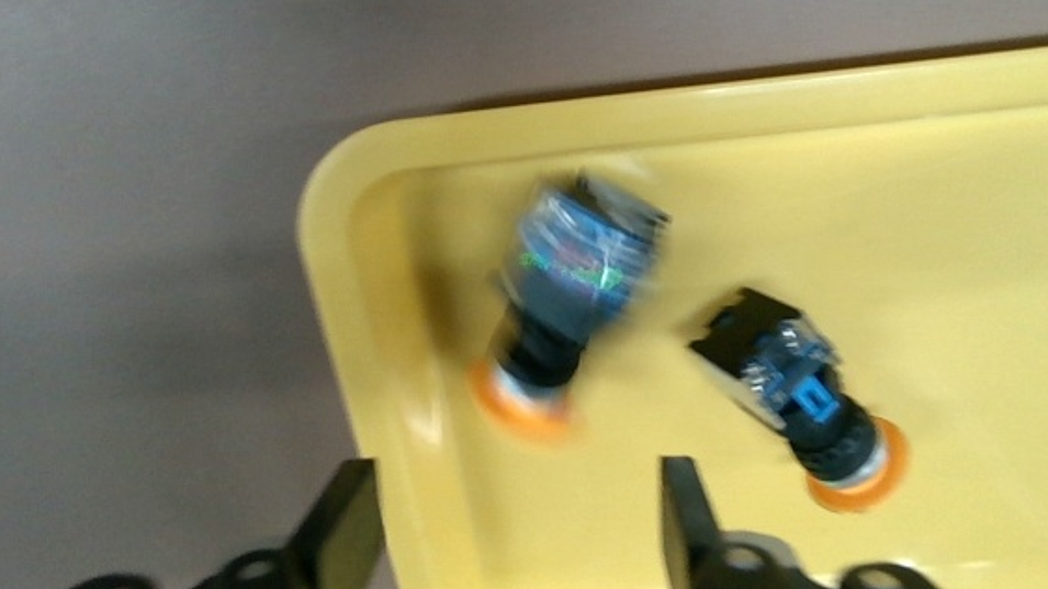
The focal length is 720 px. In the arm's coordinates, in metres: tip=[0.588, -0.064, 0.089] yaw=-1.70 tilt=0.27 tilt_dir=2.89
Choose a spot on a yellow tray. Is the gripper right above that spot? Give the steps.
Yellow tray: at (953, 211)
Where the gripper would land: (535, 338)
Error right in the picture ≈ 0.137 m
Error up in the picture ≈ 0.031 m
Picture right, in the arm's axes = (cos(yaw), sin(yaw)) = (cos(-1.70), sin(-1.70)) = (-0.129, -0.992)
Picture up, in the arm's axes = (-sin(yaw), cos(yaw)) = (0.992, -0.129)
Move = error right × picture right + error up × picture up = 0.137 × (-0.129, -0.992) + 0.031 × (0.992, -0.129) = (0.013, -0.140) m
Goal = tip + move = (0.588, -0.064) + (0.013, -0.140) = (0.601, -0.204) m
Length of the move = √(0.013² + (-0.140)²) = 0.141 m
Lined up (within 0.02 m)? 0.141 ≥ 0.02, so no
